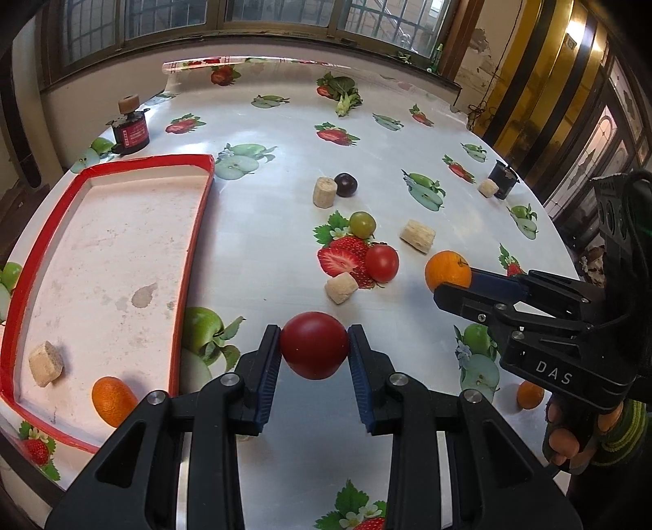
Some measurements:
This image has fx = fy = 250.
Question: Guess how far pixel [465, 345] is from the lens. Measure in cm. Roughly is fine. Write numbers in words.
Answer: Twenty centimetres.

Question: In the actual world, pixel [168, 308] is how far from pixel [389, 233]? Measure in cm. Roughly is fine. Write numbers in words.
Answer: Twenty-three centimetres.

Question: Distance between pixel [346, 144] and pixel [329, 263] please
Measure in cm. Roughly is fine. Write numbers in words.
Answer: Twenty-five centimetres.

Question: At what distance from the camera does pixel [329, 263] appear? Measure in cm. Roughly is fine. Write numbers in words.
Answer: Twenty-three centimetres.

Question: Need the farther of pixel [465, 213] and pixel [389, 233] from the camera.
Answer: Pixel [465, 213].

